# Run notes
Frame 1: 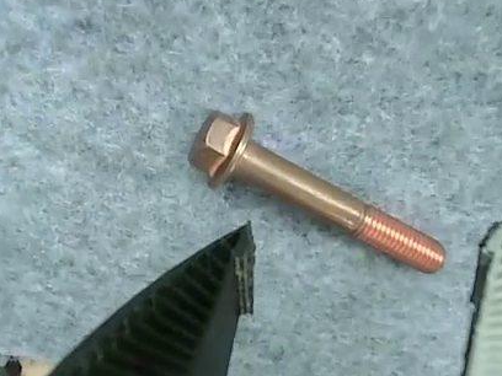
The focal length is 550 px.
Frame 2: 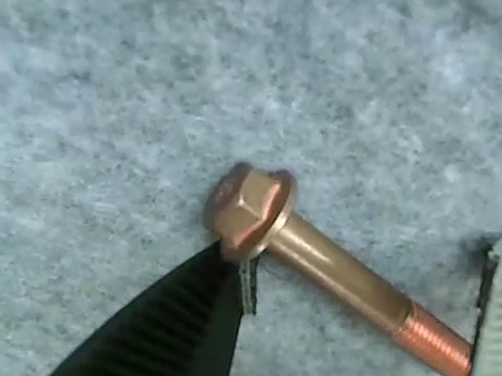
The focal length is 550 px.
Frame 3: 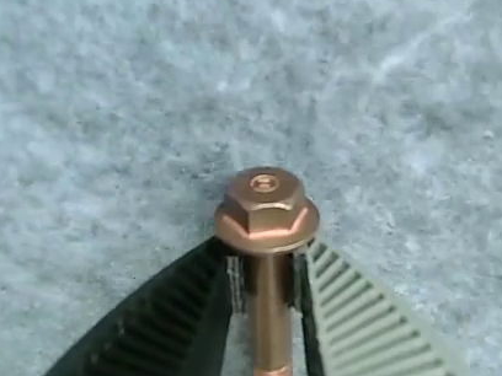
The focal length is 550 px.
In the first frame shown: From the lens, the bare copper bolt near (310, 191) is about 14 centimetres away.
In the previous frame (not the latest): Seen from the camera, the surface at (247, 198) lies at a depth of 11 centimetres.
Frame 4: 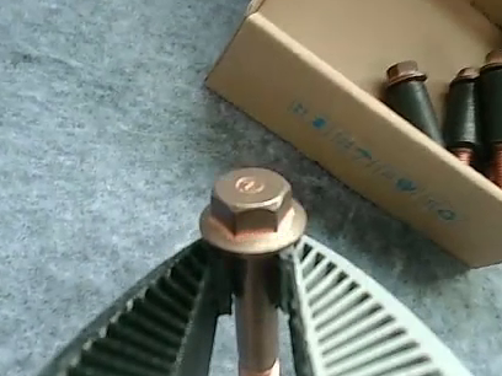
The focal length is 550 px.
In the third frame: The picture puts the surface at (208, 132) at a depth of 12 centimetres.
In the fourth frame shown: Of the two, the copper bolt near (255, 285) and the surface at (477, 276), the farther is the surface at (477, 276).
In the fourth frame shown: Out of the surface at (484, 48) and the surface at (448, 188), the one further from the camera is the surface at (484, 48).
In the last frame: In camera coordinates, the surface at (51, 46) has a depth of 21 centimetres.
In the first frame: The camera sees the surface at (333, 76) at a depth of 13 centimetres.
